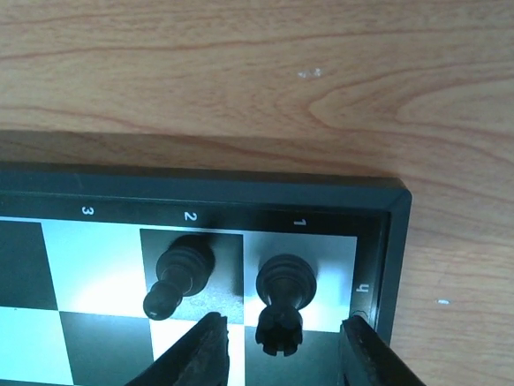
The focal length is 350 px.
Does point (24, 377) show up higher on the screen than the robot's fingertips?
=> no
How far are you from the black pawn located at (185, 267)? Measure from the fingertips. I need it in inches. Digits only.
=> 1.3
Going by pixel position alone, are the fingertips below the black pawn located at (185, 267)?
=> yes
